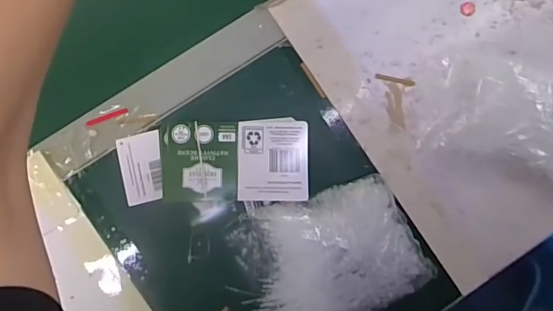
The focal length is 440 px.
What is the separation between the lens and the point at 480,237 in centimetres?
42.8

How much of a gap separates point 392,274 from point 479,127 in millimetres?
156

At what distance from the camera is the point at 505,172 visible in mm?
409

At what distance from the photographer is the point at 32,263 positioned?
8.03 inches

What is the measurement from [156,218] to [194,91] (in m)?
0.12

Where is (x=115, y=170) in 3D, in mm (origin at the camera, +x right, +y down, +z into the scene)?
(-148, 13, 405)

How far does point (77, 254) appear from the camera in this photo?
0.41 m

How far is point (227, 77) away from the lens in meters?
0.41

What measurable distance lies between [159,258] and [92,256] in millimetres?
61

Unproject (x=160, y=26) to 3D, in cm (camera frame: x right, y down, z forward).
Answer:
(-12.4, -13.9, 45.8)

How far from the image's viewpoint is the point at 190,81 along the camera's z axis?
0.41 m

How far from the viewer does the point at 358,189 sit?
0.39 m

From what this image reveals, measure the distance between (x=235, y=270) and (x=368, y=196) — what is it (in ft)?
0.46

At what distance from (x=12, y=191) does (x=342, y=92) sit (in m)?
0.30

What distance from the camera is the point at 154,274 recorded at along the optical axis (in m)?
0.41

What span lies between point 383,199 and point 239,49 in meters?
0.19

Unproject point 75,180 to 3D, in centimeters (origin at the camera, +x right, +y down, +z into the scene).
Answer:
(-18.7, 2.3, 40.8)

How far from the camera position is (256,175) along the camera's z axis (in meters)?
0.40
